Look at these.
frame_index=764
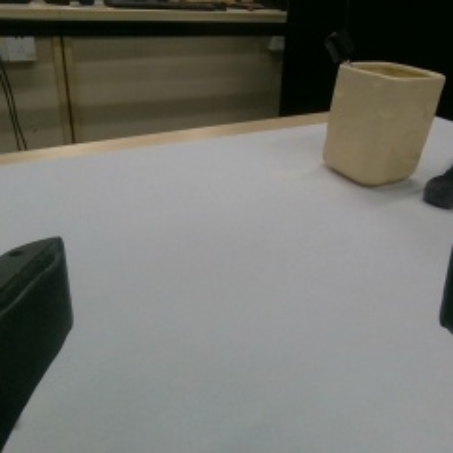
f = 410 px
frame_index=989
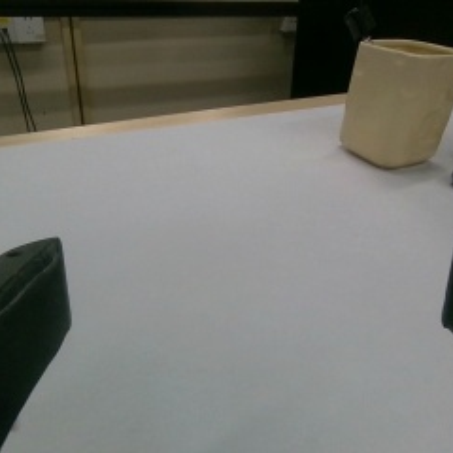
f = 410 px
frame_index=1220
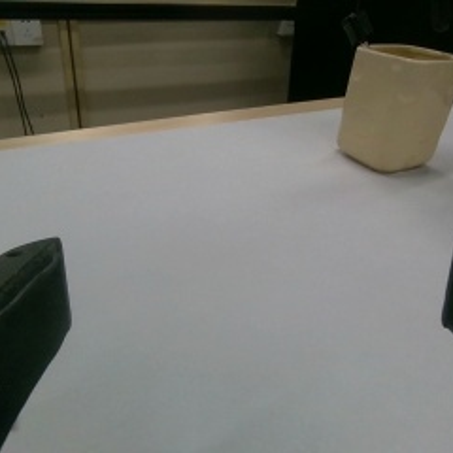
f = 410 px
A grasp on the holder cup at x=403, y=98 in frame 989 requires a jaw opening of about 9.8cm.
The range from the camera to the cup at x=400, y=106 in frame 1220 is 37.0cm.
